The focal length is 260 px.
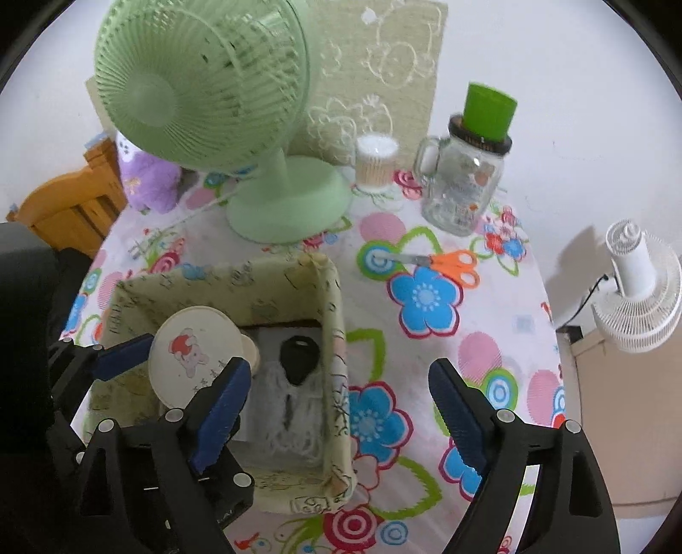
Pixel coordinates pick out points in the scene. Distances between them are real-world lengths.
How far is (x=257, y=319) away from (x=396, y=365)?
0.132m

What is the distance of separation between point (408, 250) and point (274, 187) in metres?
0.187

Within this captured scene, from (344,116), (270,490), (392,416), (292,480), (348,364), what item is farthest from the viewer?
(344,116)

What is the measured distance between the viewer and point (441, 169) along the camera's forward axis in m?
0.254

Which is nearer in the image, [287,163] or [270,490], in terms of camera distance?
[270,490]

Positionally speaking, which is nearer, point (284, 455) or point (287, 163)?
point (284, 455)

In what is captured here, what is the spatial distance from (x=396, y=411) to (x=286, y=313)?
130 millimetres

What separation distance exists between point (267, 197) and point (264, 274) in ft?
0.613

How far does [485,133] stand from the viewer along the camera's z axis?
0.630ft

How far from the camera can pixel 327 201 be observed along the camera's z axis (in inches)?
12.63

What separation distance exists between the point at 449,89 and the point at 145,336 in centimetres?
43.8

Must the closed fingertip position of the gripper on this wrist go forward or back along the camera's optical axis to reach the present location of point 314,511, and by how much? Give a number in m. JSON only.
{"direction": "back", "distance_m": 0.033}

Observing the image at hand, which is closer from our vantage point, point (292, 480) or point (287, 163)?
point (292, 480)

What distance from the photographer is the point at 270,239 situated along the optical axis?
12.14 inches

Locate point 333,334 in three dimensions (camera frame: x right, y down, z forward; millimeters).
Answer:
(-3, 24, 147)

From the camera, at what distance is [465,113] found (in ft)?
0.641

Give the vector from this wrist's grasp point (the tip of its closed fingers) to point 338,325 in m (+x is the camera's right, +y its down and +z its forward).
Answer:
(-0.002, -0.017, 0.021)

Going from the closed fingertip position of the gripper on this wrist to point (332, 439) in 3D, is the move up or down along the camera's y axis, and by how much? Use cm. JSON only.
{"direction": "down", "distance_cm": 4.1}

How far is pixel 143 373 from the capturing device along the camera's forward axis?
186 mm

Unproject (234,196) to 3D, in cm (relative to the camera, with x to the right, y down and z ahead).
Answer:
(-15.1, -13.7, 33.9)

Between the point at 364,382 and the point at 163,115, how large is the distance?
0.900 ft

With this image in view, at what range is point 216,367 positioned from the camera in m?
0.143

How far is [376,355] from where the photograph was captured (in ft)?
0.784

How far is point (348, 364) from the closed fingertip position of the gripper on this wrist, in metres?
0.111

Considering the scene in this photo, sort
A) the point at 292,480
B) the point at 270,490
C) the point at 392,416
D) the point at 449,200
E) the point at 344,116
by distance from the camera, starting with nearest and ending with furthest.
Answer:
the point at 270,490 → the point at 292,480 → the point at 392,416 → the point at 449,200 → the point at 344,116

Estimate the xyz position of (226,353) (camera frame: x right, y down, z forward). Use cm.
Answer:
(-6.9, 3.8, 14.8)

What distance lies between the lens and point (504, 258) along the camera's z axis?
29.5 cm
